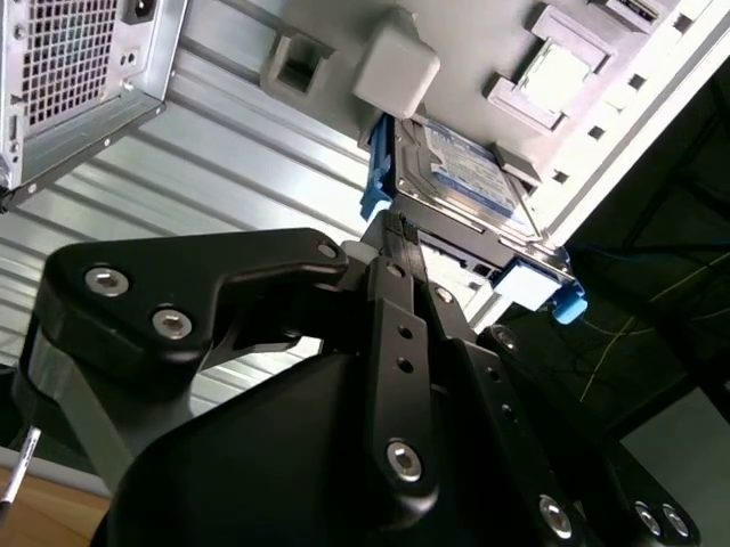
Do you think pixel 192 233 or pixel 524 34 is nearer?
pixel 524 34

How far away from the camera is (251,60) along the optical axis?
1.036 ft

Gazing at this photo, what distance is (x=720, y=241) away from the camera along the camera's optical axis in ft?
4.112

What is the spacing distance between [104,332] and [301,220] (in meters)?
0.323

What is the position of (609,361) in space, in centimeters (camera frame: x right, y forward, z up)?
(84.8, 154.3, -31.2)

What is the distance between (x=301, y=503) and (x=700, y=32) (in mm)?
377

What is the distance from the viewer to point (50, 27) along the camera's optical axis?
195 mm

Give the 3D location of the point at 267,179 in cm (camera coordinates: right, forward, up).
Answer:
(-7.8, 36.5, 7.4)

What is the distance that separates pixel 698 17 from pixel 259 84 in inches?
11.62

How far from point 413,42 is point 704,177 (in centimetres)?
131.7

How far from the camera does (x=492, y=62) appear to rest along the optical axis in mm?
302

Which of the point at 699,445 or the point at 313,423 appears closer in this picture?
the point at 313,423

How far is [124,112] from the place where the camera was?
0.285m

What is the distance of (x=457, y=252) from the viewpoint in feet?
0.702

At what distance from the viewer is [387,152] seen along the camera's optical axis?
24.4 centimetres

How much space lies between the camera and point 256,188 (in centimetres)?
37.0

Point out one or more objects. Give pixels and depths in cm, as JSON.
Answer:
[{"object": "disk", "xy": [469, 170], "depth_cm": 26.7}, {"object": "grey fixture plate", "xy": [342, 56], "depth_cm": 30.7}]

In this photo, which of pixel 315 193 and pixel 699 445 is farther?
pixel 699 445
